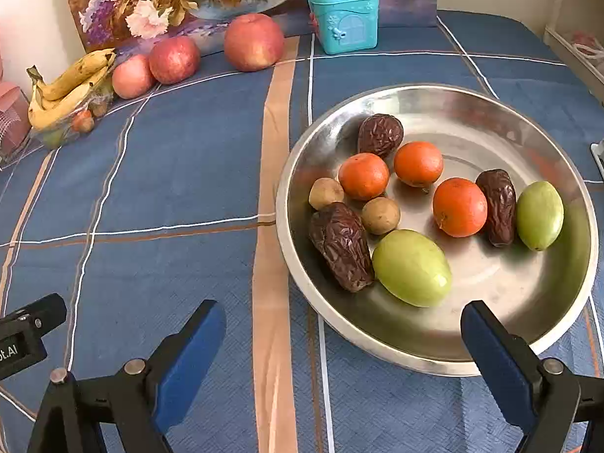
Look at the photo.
The estimated width of the green fruit at x=412, y=268 is 49 millimetres.
Between the green fruit at x=412, y=268 and the metal plate at x=538, y=293, the distance is 100 millimetres.
The camera sees the metal plate at a depth of 171 millimetres.
In this image, the depth of the green fruit at x=412, y=268 is roughly 162 millimetres.
